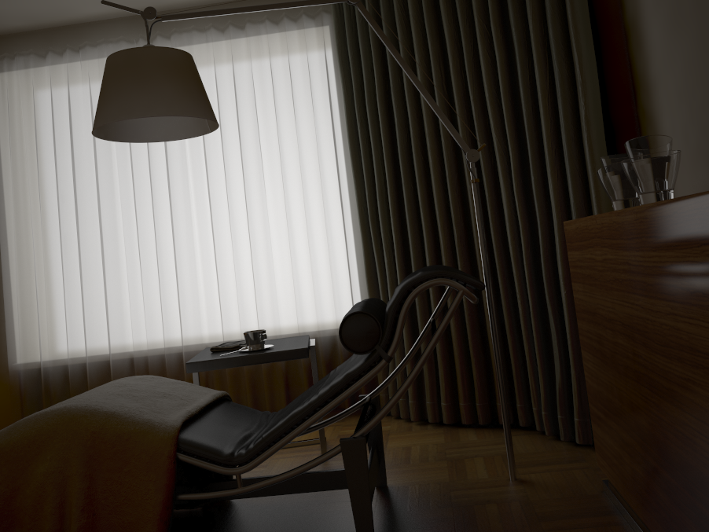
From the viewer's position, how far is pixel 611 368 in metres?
1.98

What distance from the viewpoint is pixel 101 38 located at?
13.5 ft

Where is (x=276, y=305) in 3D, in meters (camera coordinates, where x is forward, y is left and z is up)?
(3.94, 0.44, -0.22)

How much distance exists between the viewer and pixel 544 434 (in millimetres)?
3103

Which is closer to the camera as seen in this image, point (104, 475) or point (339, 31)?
point (104, 475)

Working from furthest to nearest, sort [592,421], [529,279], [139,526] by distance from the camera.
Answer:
1. [529,279]
2. [592,421]
3. [139,526]

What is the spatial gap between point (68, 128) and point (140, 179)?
21.5 inches

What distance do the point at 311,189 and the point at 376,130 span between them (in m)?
0.56

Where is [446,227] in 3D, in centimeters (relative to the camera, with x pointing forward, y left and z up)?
(334, -45, 19)

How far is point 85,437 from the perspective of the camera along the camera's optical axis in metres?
2.14

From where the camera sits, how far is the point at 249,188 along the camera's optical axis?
3.95 m

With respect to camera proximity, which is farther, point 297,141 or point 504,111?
point 297,141

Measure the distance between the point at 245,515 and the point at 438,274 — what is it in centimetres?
117

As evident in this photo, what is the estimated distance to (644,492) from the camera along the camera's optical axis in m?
1.81

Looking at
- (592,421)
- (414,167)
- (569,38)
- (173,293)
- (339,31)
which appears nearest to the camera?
(592,421)

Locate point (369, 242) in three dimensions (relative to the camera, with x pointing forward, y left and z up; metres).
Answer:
(3.79, -0.08, 0.13)

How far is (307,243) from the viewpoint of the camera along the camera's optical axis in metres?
3.95

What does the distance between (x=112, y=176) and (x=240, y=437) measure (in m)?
2.29

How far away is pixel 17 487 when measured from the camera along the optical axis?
7.10 feet

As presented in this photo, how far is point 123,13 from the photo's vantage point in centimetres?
406

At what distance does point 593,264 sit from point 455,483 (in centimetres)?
105

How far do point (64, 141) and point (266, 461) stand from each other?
89.0 inches

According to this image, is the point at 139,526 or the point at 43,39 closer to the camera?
the point at 139,526
